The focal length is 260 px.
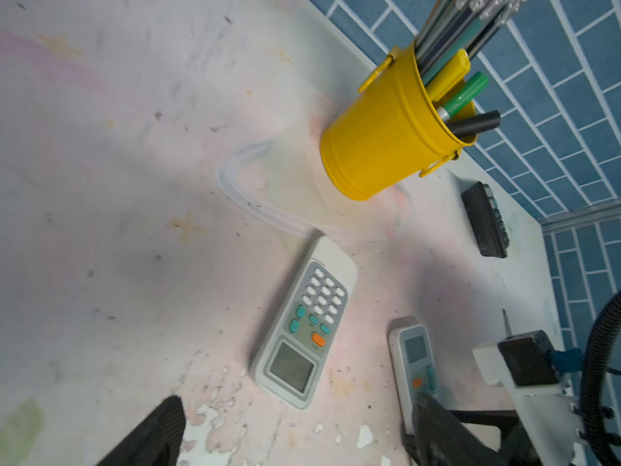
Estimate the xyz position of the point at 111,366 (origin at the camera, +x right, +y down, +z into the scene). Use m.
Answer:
(-0.118, 0.074, 0.143)

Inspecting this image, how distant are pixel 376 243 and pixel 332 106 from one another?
16.6 centimetres

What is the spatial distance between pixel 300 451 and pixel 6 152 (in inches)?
10.64

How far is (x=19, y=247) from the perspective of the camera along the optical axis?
0.136m

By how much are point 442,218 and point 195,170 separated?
0.373 meters

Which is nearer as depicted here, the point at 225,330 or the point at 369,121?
the point at 225,330

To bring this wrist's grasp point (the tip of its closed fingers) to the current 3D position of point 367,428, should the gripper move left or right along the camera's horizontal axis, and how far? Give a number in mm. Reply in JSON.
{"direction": "right", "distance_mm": 60}

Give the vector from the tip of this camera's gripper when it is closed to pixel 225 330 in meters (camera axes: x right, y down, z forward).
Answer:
(-0.057, 0.010, 0.098)

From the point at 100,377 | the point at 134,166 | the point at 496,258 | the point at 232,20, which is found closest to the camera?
the point at 100,377

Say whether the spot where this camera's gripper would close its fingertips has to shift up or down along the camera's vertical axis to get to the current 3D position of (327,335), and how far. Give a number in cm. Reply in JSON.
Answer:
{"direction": "down", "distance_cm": 2.5}

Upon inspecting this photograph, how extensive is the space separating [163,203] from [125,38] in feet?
0.417

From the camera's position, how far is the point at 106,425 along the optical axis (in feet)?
0.439

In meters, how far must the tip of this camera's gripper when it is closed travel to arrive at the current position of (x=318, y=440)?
0.157

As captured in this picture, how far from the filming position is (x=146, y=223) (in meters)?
0.177

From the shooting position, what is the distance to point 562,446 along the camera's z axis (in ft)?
0.595

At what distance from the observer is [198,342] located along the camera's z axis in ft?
0.572

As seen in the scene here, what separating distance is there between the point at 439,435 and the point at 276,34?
36.4cm

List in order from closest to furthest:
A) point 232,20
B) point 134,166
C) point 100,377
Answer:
point 100,377, point 134,166, point 232,20

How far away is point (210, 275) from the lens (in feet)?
0.630

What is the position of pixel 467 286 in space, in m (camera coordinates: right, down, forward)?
(0.246, 0.081, 0.420)

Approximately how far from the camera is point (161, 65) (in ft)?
0.714

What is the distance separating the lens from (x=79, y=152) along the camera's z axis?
0.546 feet

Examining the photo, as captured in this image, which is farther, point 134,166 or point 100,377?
point 134,166

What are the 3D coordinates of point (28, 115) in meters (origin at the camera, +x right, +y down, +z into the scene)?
(-0.173, -0.067, 0.157)

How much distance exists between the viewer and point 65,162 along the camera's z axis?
0.160 meters

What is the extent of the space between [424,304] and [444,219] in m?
0.154

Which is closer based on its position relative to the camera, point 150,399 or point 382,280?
point 150,399
